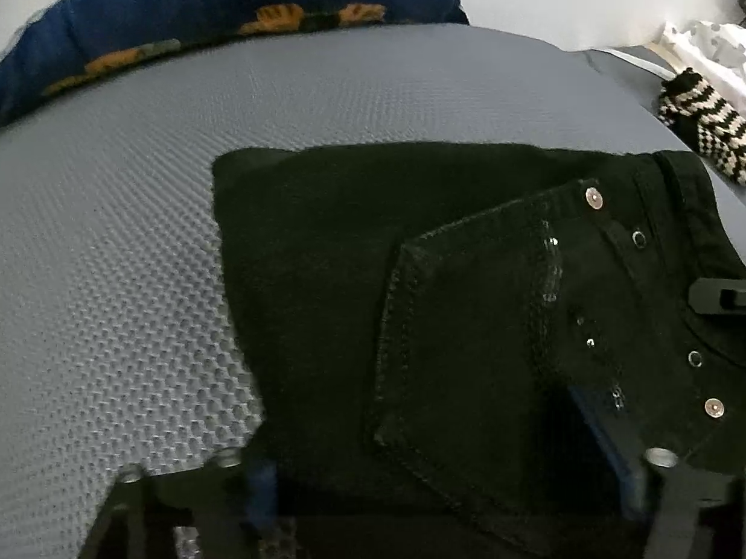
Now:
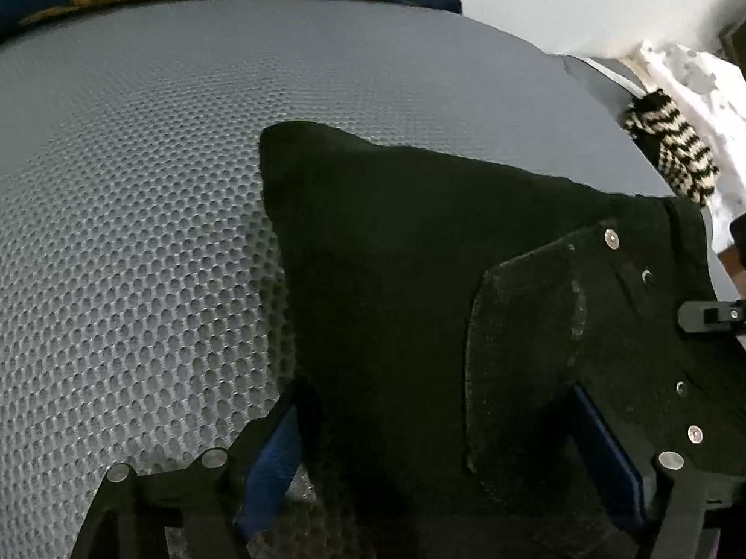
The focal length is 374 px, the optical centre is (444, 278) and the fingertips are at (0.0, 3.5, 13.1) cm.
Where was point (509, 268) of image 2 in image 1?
[435, 238]
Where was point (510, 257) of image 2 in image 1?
[437, 226]
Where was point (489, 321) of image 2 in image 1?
[410, 296]
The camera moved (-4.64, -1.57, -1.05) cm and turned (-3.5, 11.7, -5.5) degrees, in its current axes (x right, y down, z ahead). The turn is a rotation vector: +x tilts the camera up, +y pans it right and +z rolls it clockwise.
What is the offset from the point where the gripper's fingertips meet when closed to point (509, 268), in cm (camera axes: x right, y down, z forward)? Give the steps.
In image 1: (435, 238)
Lens distortion: small
Without the rotation = (435, 238) rotated by (3.5, -11.7, 5.5) degrees = (362, 209)
Parallax in x = 362 - 509 = -147 px
Pixels from centre = 362 - 444 = -82 px
Depth = (focal length * move right - pixels from centre * move ahead) / parallax = (374 * (-4.64) - (-82) * (-1.05)) / (-147) = (-1735.36 - 86.1) / (-147) = -1821.46 / (-147) = 12.4 cm
Right of the camera = (x - centre x) * depth / focal length = (509 - 444) * 12.4 / 374 = 2.2 cm
Down from the camera = (y - centre y) * depth / focal length = (268 - 278) * 12.4 / 374 = -0.3 cm
Offset = (right, down, depth) - fingertips = (2.2, -0.3, 12.4) - (0.0, 3.5, 13.1) = (2.2, -3.8, -0.7) cm
Would the fingertips close on that exact spot? no
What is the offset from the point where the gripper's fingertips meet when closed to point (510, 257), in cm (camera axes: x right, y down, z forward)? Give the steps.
In image 1: (437, 226)
Lens distortion: small
Without the rotation = (437, 226) rotated by (3.5, -11.7, 5.5) degrees = (365, 197)
Parallax in x = 365 - 510 = -145 px
Pixels from centre = 365 - 444 = -79 px
Depth = (focal length * move right - pixels from centre * move ahead) / parallax = (374 * (-4.64) - (-79) * (-1.05)) / (-145) = (-1735.36 - 82.95) / (-145) = -1818.31 / (-145) = 12.5 cm
Right of the camera = (x - centre x) * depth / focal length = (510 - 444) * 12.5 / 374 = 2.2 cm
Down from the camera = (y - centre y) * depth / focal length = (257 - 278) * 12.5 / 374 = -0.7 cm
Offset = (right, down, depth) - fingertips = (2.2, -0.7, 12.5) - (0.0, 3.5, 13.1) = (2.2, -4.2, -0.6) cm
Would the fingertips close on that exact spot? no
